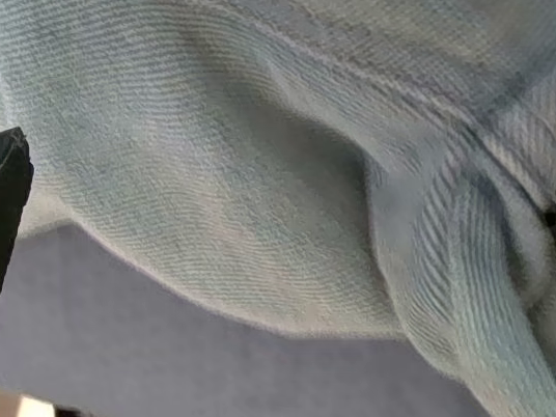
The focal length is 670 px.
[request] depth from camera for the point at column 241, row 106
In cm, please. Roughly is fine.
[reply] 12 cm
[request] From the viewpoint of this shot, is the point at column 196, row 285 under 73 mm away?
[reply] no
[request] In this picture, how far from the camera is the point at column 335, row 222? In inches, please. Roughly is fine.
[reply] 5 in
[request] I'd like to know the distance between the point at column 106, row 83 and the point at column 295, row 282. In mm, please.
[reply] 56 mm
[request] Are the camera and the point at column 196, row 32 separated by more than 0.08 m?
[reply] yes
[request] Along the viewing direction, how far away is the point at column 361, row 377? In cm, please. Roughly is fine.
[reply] 21 cm
